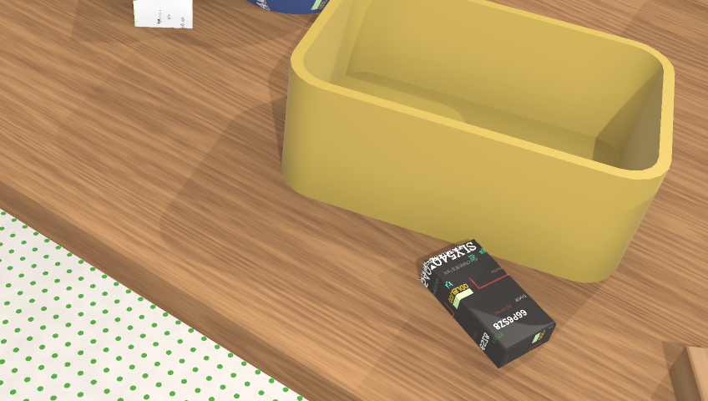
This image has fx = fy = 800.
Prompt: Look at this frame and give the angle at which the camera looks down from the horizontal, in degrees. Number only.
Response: 43

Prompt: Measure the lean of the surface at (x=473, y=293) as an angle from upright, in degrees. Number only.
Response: 90

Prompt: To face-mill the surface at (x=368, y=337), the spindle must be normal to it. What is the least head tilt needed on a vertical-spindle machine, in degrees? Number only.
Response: 0

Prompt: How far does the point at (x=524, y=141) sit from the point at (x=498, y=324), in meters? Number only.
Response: 0.090

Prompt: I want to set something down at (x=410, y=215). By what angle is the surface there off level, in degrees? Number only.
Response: 90

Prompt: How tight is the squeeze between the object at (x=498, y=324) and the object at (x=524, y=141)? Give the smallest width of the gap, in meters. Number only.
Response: 0.007

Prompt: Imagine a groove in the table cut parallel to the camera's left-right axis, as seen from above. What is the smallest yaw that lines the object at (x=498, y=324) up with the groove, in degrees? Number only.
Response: 56

